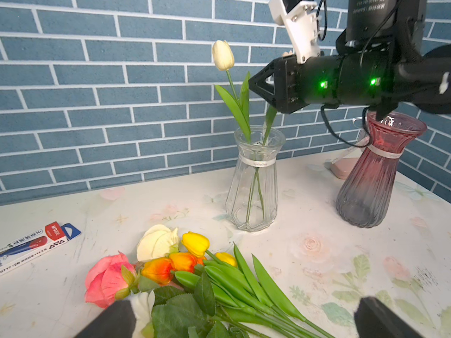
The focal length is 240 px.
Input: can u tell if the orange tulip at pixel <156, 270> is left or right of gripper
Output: left
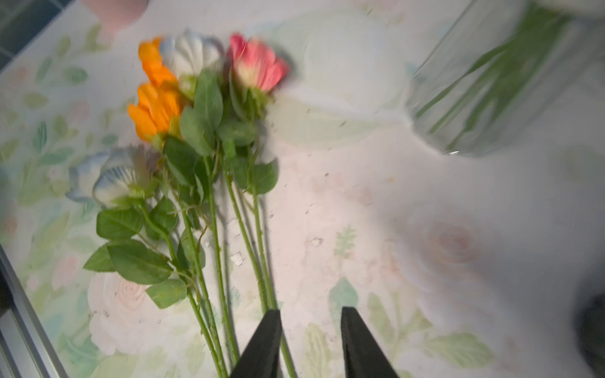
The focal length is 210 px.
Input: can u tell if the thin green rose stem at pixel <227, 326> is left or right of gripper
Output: left
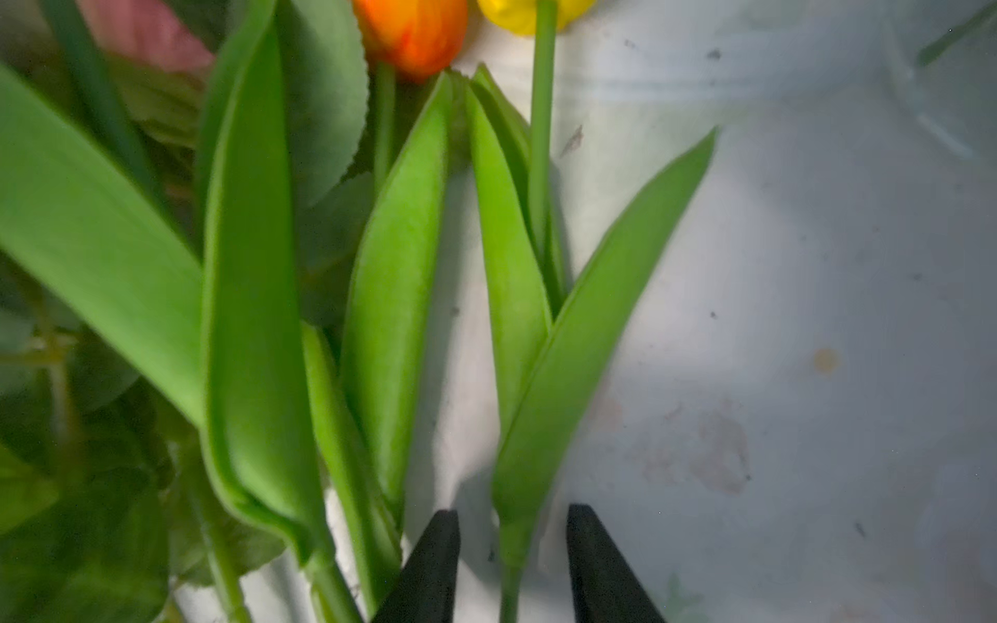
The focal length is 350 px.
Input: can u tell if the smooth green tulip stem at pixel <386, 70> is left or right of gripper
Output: left
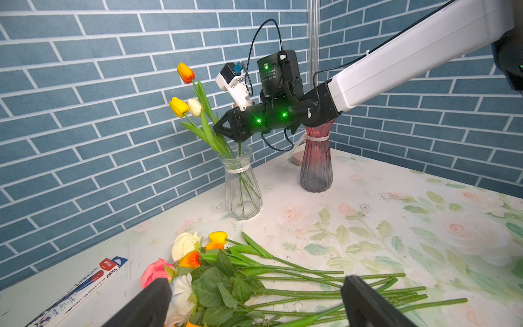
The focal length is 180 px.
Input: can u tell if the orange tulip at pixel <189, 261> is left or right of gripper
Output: left
